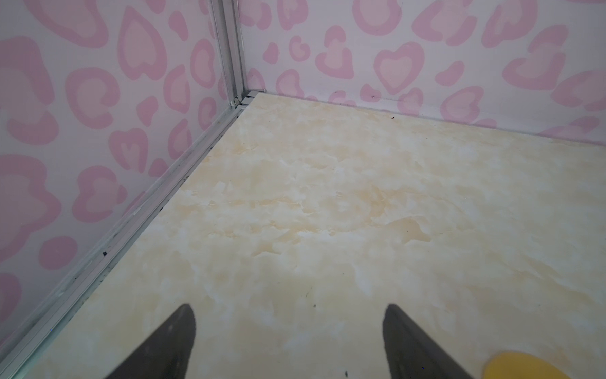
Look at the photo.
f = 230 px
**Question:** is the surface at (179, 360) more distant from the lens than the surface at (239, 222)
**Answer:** no

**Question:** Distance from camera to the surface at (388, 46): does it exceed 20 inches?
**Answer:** no

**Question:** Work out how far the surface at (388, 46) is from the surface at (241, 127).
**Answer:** approx. 10 inches

